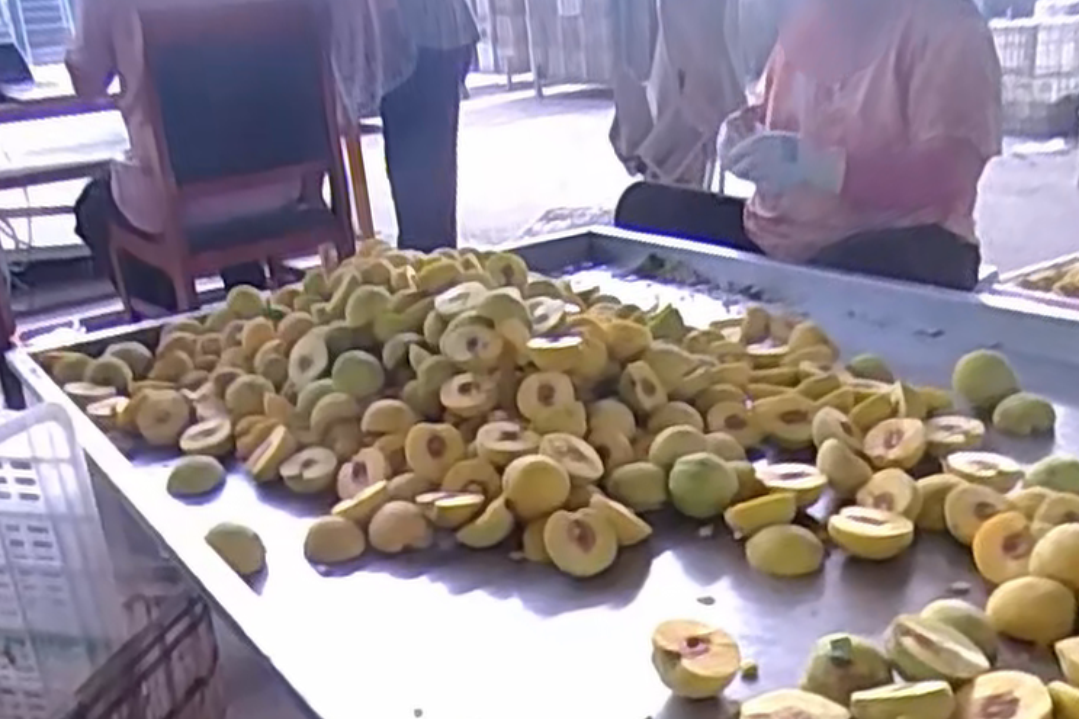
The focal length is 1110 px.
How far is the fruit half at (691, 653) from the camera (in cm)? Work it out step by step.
Endpoints: (651, 658), (742, 658)
Actual size ≈ 6.4 cm
Size in pixels = 742 - 651 = 91 px
Depth = focal length · actual size / size in pixels = 1110 · 6.4 / 91 = 78.1 cm
